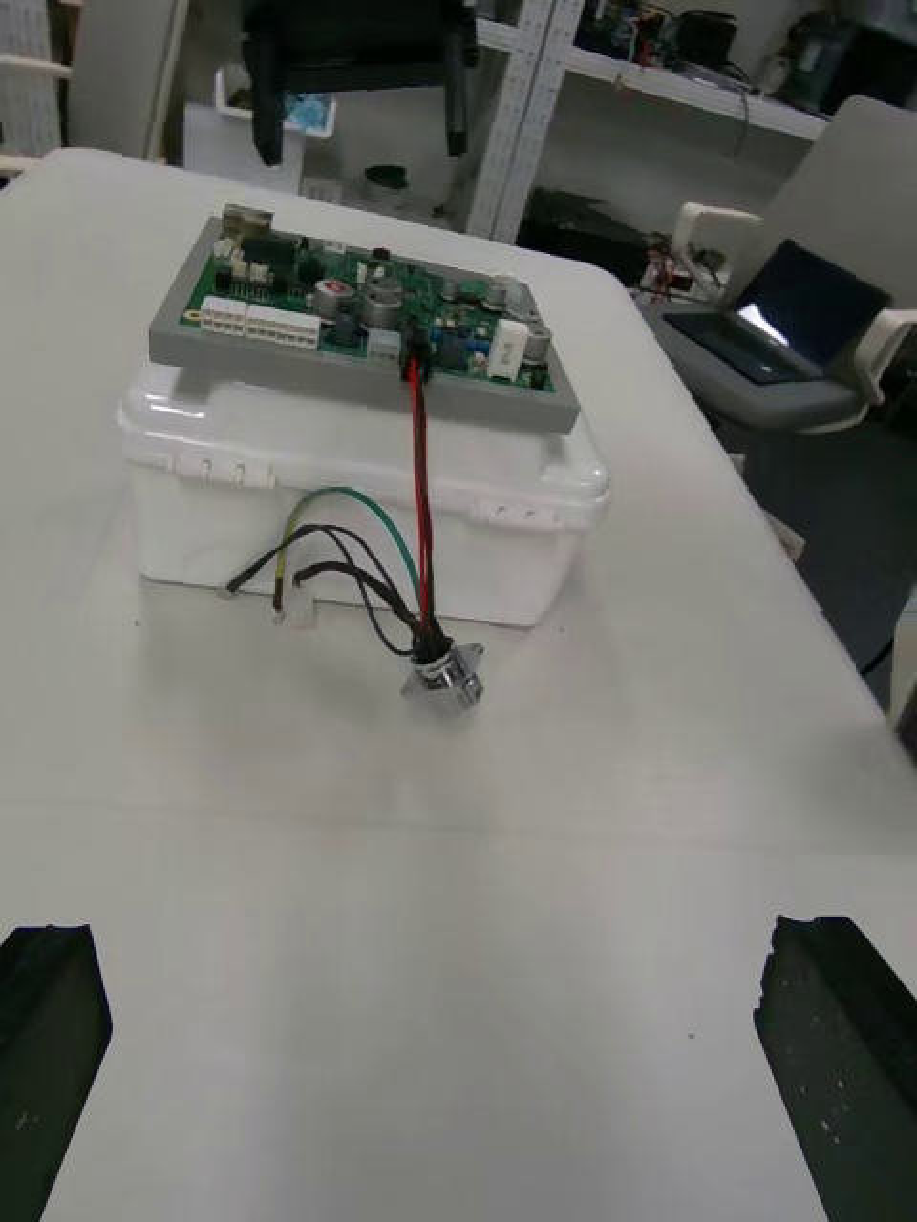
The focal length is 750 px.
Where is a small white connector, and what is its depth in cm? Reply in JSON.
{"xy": [224, 316], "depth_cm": 32.5}
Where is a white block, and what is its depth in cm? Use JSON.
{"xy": [507, 350], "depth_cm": 34.3}
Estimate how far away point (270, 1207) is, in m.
0.229
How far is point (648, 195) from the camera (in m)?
2.777
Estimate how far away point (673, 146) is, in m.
2.666
